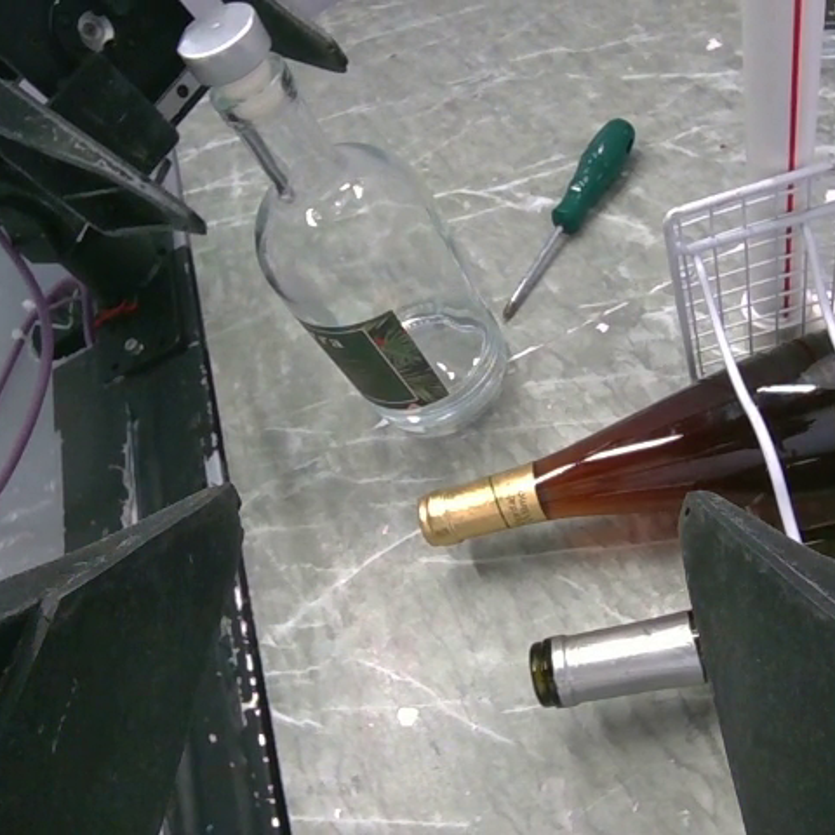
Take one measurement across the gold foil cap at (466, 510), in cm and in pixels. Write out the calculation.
Real span: about 6.0 cm
Endpoints: (419, 523), (535, 492)
Span in the image = sqrt((535 - 419)^2 + (523 - 492)^2) = 120 px
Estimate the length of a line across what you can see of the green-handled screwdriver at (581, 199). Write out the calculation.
Real span: about 12.9 cm
Endpoints: (535, 287), (624, 120)
Span in the image = sqrt((624 - 535)^2 + (287 - 120)^2) = 189 px
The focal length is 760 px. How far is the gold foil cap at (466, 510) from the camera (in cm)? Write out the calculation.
Depth = focal length * real span / span in the image = 760 * 6.0 / 120 = 38.0 cm
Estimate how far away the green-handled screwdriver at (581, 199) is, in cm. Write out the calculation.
Depth = focal length * real span / span in the image = 760 * 12.9 / 189 = 51.9 cm
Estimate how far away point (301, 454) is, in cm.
47.8
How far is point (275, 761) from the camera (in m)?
0.388
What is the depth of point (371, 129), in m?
0.629
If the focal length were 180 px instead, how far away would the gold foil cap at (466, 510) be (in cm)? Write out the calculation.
Depth = focal length * real span / span in the image = 180 * 6.0 / 120 = 9.0 cm
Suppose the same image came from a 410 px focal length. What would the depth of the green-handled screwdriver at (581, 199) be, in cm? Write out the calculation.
Depth = focal length * real span / span in the image = 410 * 12.9 / 189 = 28.0 cm
